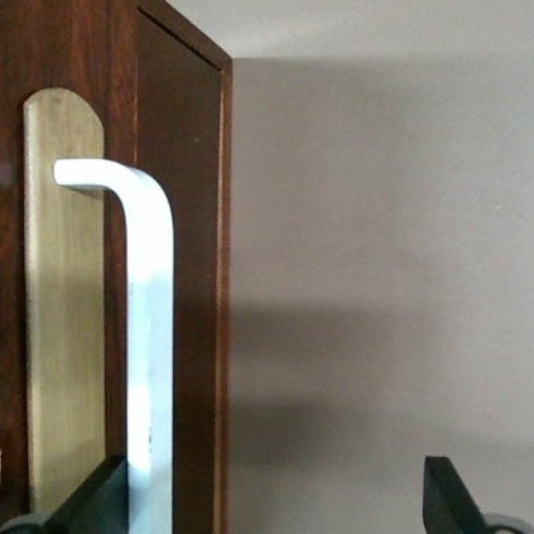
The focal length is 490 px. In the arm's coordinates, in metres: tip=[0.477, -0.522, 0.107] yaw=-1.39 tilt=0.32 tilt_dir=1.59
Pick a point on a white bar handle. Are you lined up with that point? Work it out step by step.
White bar handle: pixel (149, 342)
Going straight down, the gripper lands at: (358, 398)
Gap right in the image ≈ -0.024 m
Gap up in the image ≈ 0.051 m
Image right, in the arm's axes = (cos(yaw), sin(yaw)) = (cos(-1.39), sin(-1.39)) = (0.180, -0.984)
Image up, in the arm's axes = (-sin(yaw), cos(yaw)) = (0.984, 0.180)
Move = gap right * image right + gap up * image up = -0.024 * (0.180, -0.984) + 0.051 * (0.984, 0.180) = (0.046, 0.033) m
New position = tip + move = (0.477, -0.522) + (0.046, 0.033) = (0.523, -0.489) m
Length of the move = sqrt(0.046^2 + 0.033^2) = 0.057 m
Lined up (within 0.02 m)? 0.057 >= 0.02, so no
